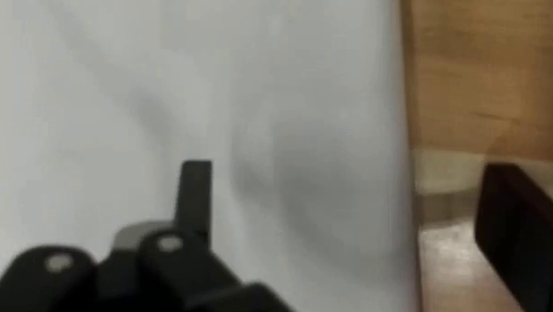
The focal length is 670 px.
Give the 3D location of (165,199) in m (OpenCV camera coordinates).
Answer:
(-0.032, 0.012, 0.190)

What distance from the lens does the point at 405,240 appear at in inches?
6.89

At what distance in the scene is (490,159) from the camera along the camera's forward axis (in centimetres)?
16.0

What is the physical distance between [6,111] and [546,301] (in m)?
0.151

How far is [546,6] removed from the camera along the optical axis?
14.4 cm

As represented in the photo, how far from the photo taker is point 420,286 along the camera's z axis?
0.180 metres

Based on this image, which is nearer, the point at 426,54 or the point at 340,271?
the point at 426,54

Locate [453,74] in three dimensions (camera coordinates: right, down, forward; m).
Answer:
(0.040, -0.019, 0.155)

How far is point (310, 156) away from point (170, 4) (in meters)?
0.053

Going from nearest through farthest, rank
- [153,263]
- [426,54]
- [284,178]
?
[153,263] < [426,54] < [284,178]

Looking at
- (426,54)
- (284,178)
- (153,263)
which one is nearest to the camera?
(153,263)

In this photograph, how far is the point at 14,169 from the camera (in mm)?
201

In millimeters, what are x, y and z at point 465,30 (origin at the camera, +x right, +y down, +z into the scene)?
(42, -28, 150)

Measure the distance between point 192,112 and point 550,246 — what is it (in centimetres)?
9.1

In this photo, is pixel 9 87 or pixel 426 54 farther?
pixel 9 87

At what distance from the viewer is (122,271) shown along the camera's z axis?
0.388 ft

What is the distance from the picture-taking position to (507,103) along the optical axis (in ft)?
0.505

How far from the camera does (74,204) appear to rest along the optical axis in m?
0.200

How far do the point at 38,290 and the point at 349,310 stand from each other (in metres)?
0.105

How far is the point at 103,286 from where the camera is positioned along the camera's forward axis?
11.4 cm

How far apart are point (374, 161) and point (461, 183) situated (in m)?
0.021
